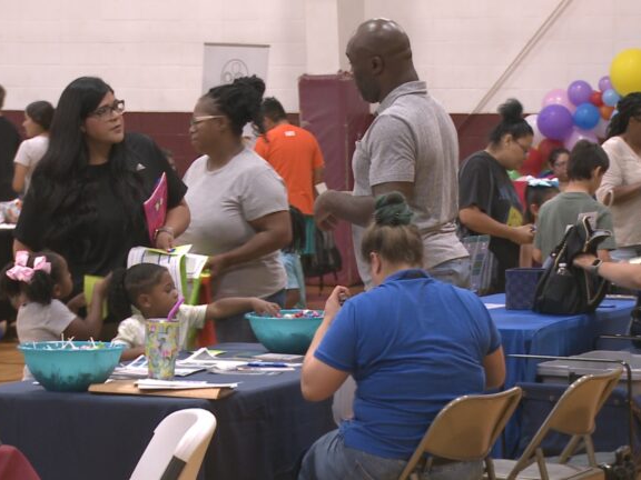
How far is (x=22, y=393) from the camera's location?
507cm

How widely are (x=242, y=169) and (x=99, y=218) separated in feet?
2.44

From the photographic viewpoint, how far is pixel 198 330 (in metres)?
6.41

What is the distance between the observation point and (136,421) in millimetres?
4855

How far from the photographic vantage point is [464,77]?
1774cm

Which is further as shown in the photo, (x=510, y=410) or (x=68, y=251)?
(x=68, y=251)

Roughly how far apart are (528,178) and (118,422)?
311 inches

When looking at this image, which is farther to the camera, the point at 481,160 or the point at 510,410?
the point at 481,160

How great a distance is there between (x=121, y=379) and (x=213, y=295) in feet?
4.88

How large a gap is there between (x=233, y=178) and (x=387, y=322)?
6.08 feet

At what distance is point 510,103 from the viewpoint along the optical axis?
374 inches

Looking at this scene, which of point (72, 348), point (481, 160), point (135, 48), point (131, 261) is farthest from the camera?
point (135, 48)

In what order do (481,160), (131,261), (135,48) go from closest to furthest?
1. (131,261)
2. (481,160)
3. (135,48)

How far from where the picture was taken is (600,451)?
665 cm

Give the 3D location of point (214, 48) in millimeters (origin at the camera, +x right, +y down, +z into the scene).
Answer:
(-843, -1523, 17318)

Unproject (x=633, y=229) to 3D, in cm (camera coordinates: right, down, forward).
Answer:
(143, -5, 994)

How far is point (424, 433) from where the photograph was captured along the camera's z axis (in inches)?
196

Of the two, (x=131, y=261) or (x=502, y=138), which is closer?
(x=131, y=261)

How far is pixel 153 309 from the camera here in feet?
19.2

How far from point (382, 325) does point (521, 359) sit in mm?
1540

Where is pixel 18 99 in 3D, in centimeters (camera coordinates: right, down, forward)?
(-266, -124, 1920)

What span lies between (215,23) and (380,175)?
43.1 feet

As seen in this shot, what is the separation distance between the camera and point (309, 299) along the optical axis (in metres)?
16.1
